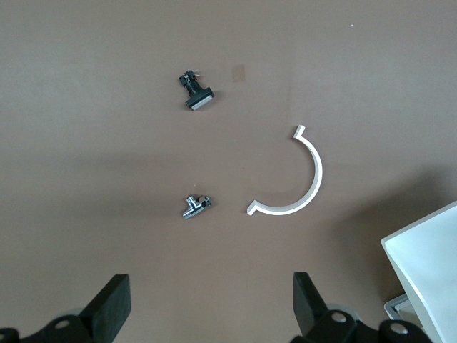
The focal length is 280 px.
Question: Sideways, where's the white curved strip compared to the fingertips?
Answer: right: 58 mm

